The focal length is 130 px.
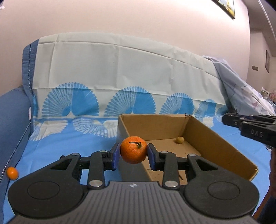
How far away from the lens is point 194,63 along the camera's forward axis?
74.1cm

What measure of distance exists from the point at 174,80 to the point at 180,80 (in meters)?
0.041

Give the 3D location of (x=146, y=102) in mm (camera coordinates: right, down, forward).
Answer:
(61, -67, 664)

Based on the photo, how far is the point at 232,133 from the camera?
64.3 centimetres

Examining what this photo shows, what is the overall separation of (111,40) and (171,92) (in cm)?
43.3

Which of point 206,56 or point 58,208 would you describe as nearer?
point 58,208

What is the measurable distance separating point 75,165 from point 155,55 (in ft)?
2.217

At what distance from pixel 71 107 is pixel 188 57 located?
0.739 meters

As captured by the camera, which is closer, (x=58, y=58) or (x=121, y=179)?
(x=121, y=179)

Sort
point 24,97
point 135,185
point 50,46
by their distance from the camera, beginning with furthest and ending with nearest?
point 50,46 > point 24,97 > point 135,185

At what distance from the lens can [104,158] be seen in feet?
0.329

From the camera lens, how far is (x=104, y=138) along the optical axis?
1.553 feet

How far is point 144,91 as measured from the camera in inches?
25.44

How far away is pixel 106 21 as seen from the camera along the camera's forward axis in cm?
59.7

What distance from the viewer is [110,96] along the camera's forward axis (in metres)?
0.580

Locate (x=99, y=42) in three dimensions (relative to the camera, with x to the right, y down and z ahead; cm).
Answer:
(-16.2, -33.9, 51.4)

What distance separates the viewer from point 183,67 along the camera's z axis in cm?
71.2

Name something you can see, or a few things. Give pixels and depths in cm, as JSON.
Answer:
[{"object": "cardboard box", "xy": [198, 138], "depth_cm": 42.5}, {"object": "draped cloth", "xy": [121, 69], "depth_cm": 57.8}, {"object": "bed", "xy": [69, 138], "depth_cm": 43.2}, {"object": "small fruit", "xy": [179, 139], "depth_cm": 45.6}, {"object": "mandarin", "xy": [133, 150], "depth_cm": 13.5}]
